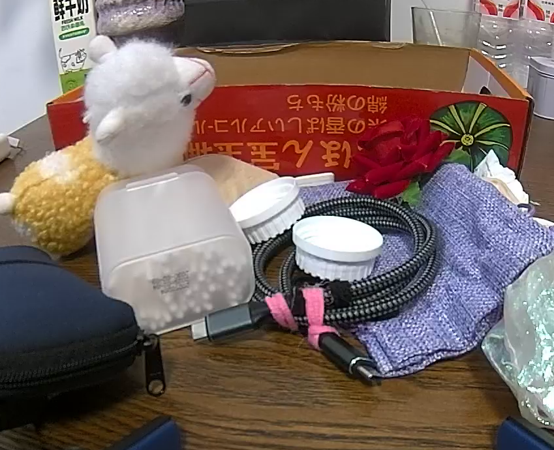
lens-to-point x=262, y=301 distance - 7 in.
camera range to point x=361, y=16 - 21 in.
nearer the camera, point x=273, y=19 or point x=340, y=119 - Point x=340, y=119.
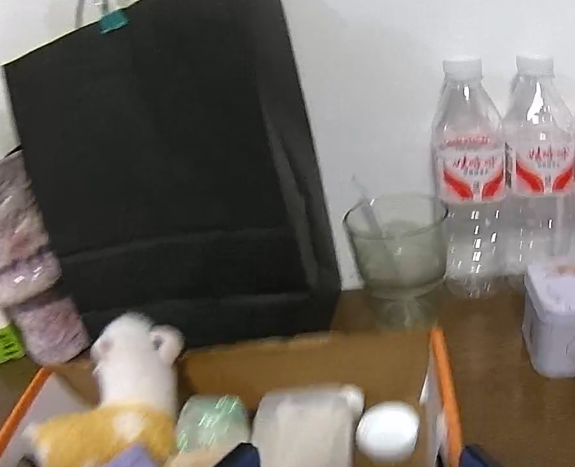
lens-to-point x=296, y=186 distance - 15 in.
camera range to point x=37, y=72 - 15 in.
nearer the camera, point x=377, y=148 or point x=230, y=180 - Point x=230, y=180.
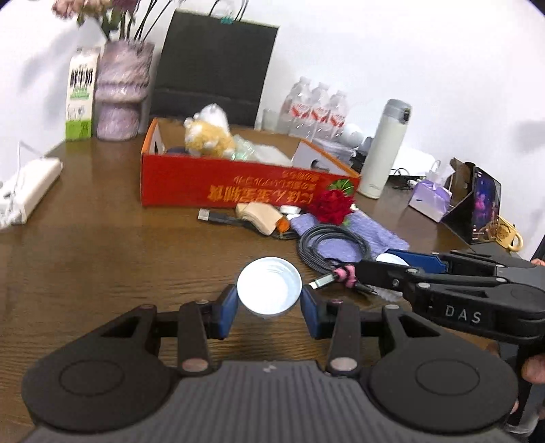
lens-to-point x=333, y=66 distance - 25 in.
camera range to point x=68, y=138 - 17 in.
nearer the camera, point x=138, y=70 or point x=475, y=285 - Point x=475, y=285.
